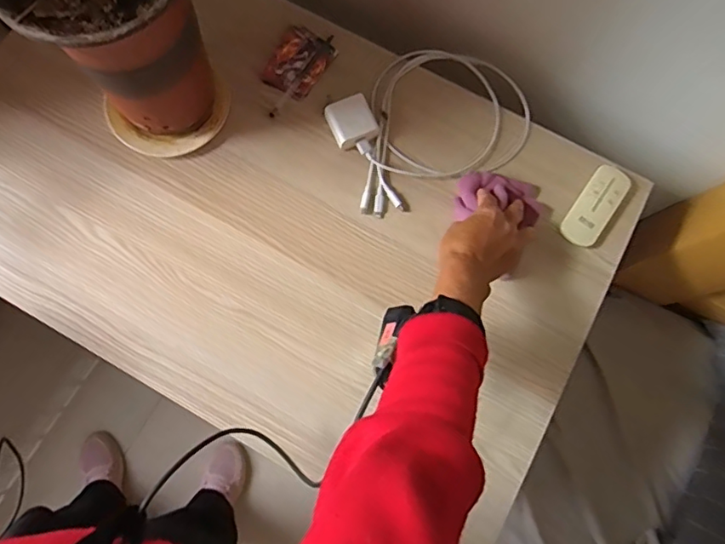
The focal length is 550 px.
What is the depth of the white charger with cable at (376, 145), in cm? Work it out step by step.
Opposite edges: (340, 149), (509, 76)
Physical span across the view ≈ 22.0 cm
Span in the image = √((509 - 340)² + (149 - 76)²) = 184 px
Depth = focal length × physical span / span in the image = 550 × 22.0 / 184 = 65.8 cm
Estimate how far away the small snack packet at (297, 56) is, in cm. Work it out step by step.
Opposite edges: (315, 33), (281, 92)
Physical span across the view ≈ 8.5 cm
Span in the image = √((315 - 281)² + (92 - 33)²) = 68 px
Depth = focal length × physical span / span in the image = 550 × 8.5 / 68 = 68.8 cm
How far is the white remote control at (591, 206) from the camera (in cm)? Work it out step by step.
Opposite edges: (619, 168), (570, 242)
Physical span across the view ≈ 10.4 cm
Span in the image = √((619 - 570)² + (242 - 168)²) = 89 px
Depth = focal length × physical span / span in the image = 550 × 10.4 / 89 = 64.3 cm
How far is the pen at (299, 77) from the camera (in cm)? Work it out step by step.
Opposite edges: (331, 35), (274, 118)
Physical span across the view ≈ 12.5 cm
Span in the image = √((331 - 274)² + (118 - 35)²) = 101 px
Depth = focal length × physical span / span in the image = 550 × 12.5 / 101 = 68.1 cm
